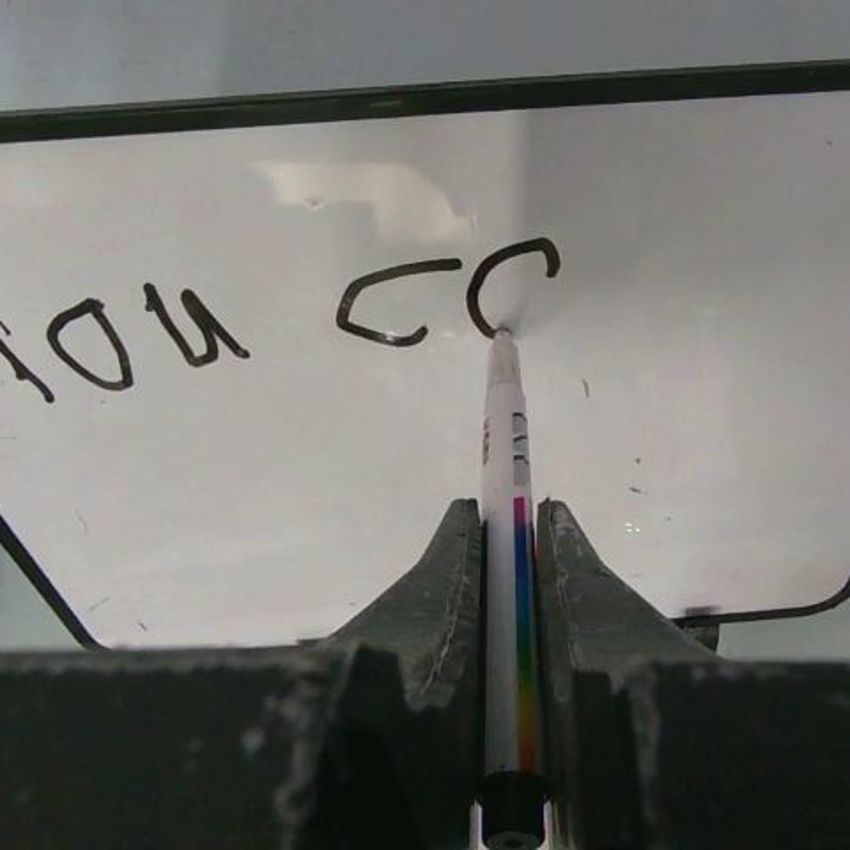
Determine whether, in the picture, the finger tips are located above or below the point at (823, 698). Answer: Above
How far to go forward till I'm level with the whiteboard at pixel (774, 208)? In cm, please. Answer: About 7.0 cm
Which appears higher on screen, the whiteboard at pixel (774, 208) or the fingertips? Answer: The whiteboard at pixel (774, 208)
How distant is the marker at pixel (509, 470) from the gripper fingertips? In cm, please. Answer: About 0.9 cm
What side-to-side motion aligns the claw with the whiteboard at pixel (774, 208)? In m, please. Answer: 0.060 m right
